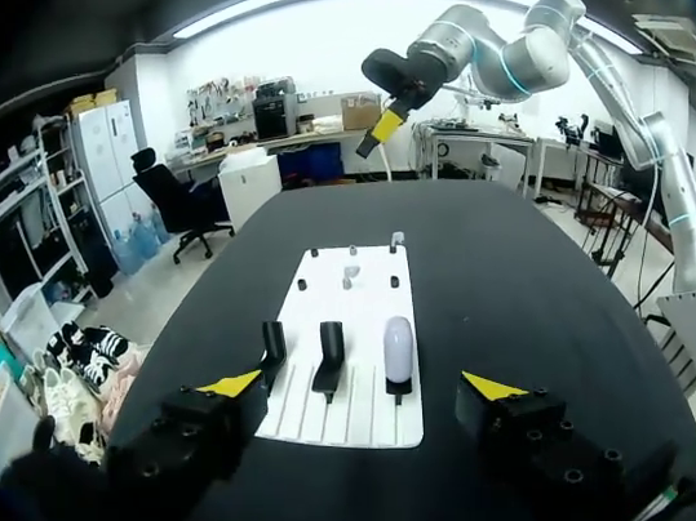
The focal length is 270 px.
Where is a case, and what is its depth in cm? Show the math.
Pixel: (398, 350)
Opposite edges: (399, 316), (399, 386)
Size in the image = 386 - 316 = 70 px
Real size ≈ 5.7 cm
Distance from the camera = focal length · real size / size in the image = 270 · 5.7 / 70 = 22.0 cm
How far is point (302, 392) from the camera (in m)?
0.230
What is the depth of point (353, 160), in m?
2.933
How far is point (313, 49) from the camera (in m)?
2.199
